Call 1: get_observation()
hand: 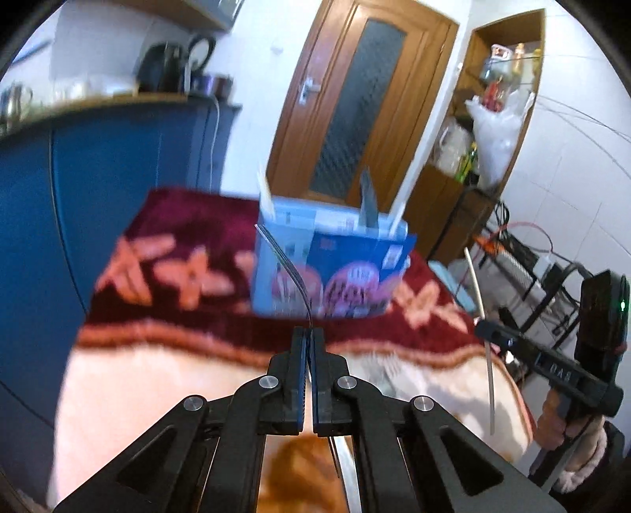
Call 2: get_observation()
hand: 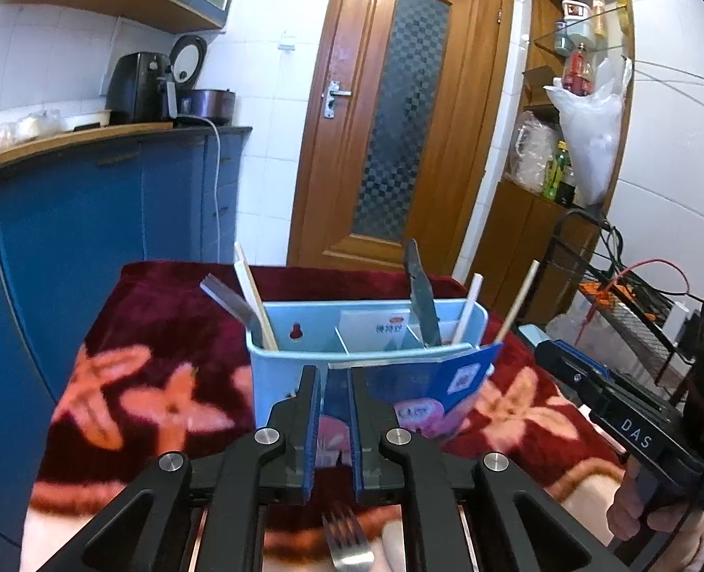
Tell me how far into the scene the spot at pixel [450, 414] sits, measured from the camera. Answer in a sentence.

The camera depth at the spot at pixel [450, 414] is 21.7 cm.

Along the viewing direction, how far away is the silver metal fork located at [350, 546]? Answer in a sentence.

The camera's distance to the silver metal fork located at [350, 546] comes out to 14.8 cm.

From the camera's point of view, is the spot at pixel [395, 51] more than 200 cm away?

No.

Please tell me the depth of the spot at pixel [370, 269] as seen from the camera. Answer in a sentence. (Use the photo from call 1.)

The camera sees the spot at pixel [370, 269] at a depth of 25.4 cm.

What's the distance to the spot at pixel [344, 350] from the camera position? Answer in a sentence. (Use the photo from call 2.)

Seen from the camera, the spot at pixel [344, 350] lies at a depth of 23.7 cm.

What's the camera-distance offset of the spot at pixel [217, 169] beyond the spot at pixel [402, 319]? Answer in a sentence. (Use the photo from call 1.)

The depth offset of the spot at pixel [217, 169] relative to the spot at pixel [402, 319] is 102.3 cm.

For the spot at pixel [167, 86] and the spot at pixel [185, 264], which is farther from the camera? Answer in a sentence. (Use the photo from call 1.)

Ranking the spot at pixel [167, 86] and the spot at pixel [185, 264] by depth, the farther comes out as the spot at pixel [167, 86].

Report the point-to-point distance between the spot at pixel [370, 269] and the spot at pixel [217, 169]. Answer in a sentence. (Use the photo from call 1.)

The distance separating the spot at pixel [370, 269] and the spot at pixel [217, 169] is roughly 141.1 cm.

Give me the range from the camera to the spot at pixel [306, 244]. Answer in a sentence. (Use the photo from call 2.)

The camera's distance to the spot at pixel [306, 244] comes out to 154.4 cm.

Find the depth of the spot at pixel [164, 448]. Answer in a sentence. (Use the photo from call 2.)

The camera's distance to the spot at pixel [164, 448] comes out to 20.2 cm.

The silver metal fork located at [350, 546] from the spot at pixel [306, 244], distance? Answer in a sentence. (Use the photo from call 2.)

The actual distance between the silver metal fork located at [350, 546] and the spot at pixel [306, 244] is close to 146.2 cm.

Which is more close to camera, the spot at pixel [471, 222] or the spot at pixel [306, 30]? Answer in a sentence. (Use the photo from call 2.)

Between the spot at pixel [471, 222] and the spot at pixel [306, 30], the one closer to the camera is the spot at pixel [306, 30].

